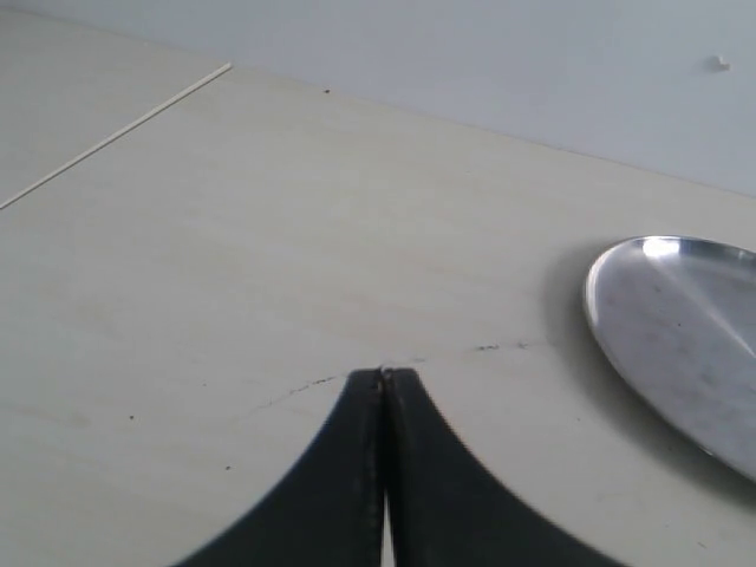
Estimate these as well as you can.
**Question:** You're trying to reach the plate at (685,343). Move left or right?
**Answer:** Right.

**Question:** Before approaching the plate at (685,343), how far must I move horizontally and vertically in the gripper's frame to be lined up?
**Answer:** Right 8.5 inches and down 5.1 inches.

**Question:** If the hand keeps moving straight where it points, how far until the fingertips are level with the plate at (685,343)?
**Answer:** 10.4 inches.

